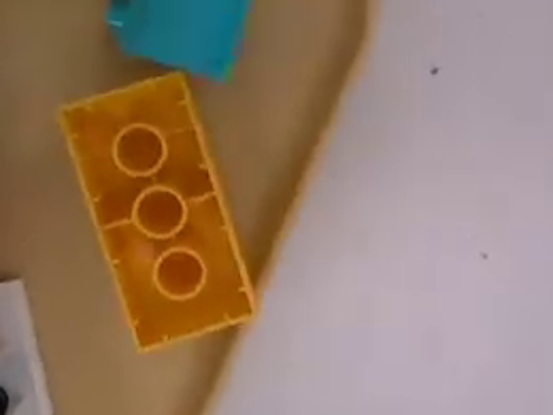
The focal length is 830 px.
Is the width of the orange-yellow brick above 7 centimeters?
A: No
B: Yes
Answer: A
How long is the orange-yellow brick in actual size?
A: 3.5 centimeters
B: 12.0 centimeters
C: 6.5 centimeters
D: 22.3 centimeters
Answer: C
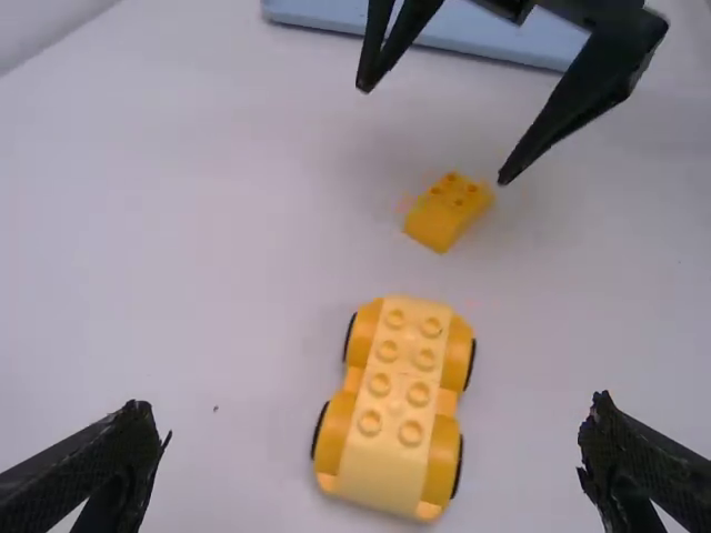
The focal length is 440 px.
Is the width of the car above 3.1 centimeters?
A: Yes
B: No
Answer: A
How long is the car in actual size?
A: 9.0 centimeters
B: 5.6 centimeters
Answer: A
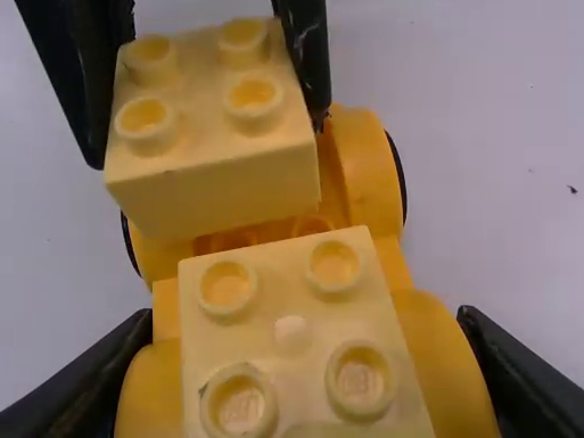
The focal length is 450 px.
Is the width of the loose-end yellow block above 1 centimeter?
A: Yes
B: No
Answer: A
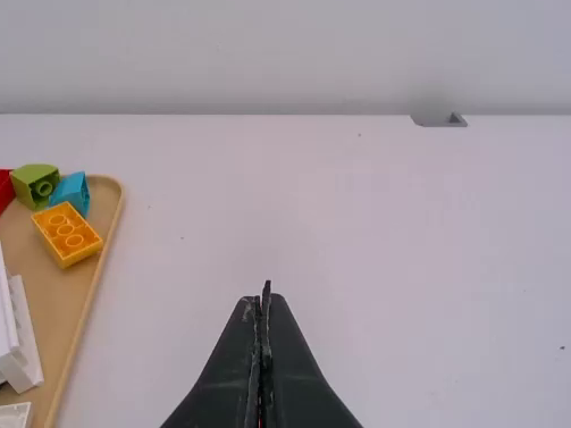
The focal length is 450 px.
Is the width of the smaller yellow-orange studded block above 2.2 centimeters?
A: Yes
B: No
Answer: A
